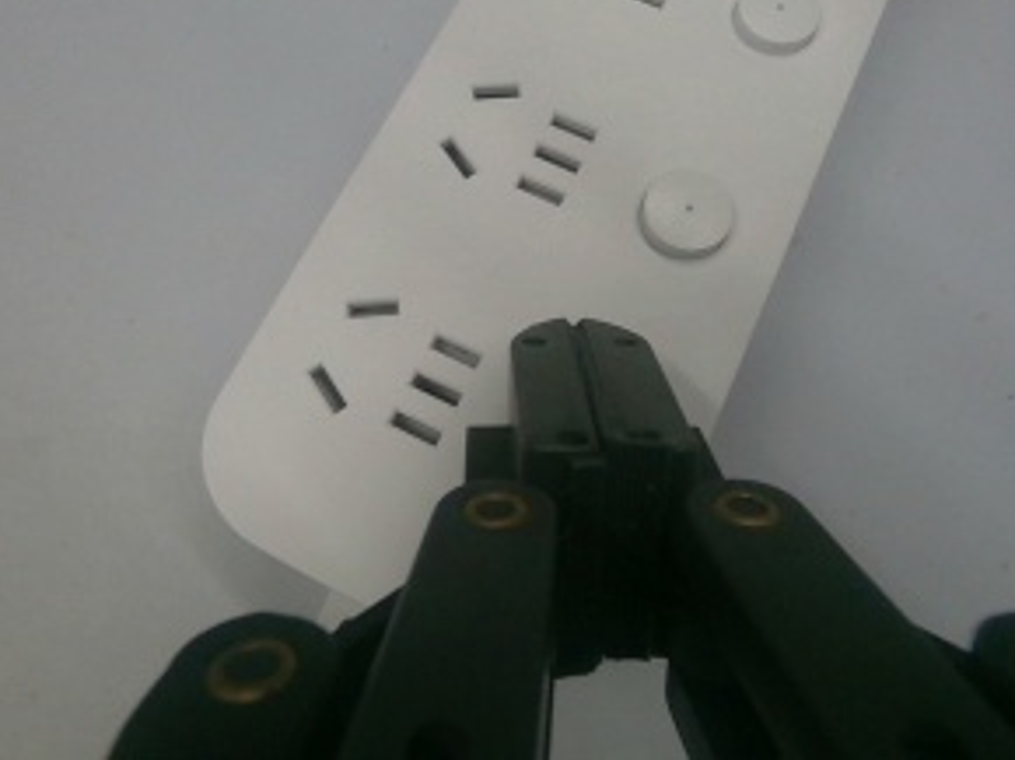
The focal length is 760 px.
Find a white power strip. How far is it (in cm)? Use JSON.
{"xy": [579, 187], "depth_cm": 11.9}
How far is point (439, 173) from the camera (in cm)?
12.0
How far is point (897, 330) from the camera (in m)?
0.146
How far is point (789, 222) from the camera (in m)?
0.118
